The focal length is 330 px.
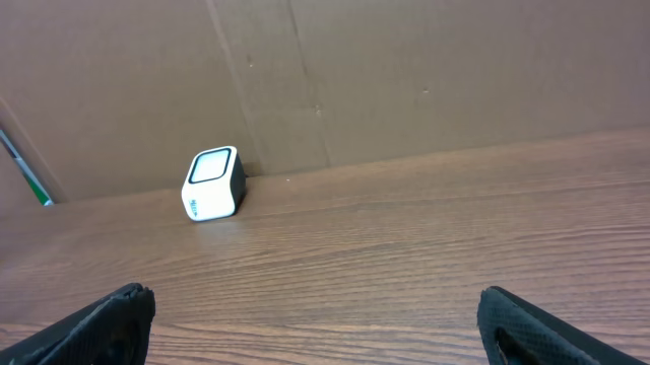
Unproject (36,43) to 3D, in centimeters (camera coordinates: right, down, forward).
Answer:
(-60.1, -29.0, 68.6)

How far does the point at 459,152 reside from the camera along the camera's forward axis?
0.587 meters

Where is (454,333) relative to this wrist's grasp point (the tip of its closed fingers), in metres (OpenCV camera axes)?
(0.112, 0.094, 0.181)

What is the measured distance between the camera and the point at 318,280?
374mm

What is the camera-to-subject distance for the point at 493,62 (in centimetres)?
52.3

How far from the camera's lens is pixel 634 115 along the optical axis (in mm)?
519

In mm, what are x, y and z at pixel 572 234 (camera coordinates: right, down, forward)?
(265, 57, 345)

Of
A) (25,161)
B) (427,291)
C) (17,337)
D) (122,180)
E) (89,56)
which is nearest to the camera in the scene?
(427,291)

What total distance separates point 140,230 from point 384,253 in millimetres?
459

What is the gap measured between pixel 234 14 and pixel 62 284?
51.3 centimetres

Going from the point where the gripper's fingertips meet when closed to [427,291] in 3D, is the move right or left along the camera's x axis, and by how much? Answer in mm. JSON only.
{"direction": "right", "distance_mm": 104}

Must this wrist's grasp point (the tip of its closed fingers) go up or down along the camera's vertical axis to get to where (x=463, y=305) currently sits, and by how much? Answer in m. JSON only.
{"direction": "down", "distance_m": 0.079}

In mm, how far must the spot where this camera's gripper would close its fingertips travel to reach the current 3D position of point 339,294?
267

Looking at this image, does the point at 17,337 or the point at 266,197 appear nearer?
the point at 17,337

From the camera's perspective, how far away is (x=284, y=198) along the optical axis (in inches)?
23.02

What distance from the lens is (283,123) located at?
64.4 cm

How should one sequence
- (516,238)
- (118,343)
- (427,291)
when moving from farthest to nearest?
1. (516,238)
2. (427,291)
3. (118,343)

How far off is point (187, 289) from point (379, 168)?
0.370m

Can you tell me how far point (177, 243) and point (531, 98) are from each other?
623 mm

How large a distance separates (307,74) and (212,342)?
1.468 feet

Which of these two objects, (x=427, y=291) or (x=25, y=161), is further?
(x=25, y=161)

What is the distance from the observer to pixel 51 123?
0.792 meters

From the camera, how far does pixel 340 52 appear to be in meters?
0.561

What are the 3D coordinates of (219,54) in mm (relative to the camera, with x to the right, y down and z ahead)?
(-188, -234, 605)

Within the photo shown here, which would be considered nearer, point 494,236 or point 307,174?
point 494,236

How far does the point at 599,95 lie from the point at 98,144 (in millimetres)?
1015

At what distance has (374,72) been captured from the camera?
56.6 centimetres
